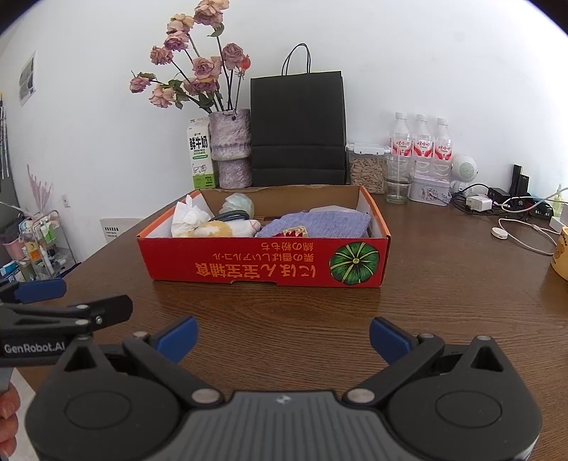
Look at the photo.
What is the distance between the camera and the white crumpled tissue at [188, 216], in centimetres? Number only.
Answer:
39.5
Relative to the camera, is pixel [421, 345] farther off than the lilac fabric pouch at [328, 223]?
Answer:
no
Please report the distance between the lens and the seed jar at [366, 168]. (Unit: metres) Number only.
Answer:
0.633
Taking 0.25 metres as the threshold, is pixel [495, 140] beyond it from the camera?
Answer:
yes
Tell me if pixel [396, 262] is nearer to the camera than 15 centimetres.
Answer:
no
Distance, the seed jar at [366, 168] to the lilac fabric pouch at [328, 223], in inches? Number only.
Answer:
13.6
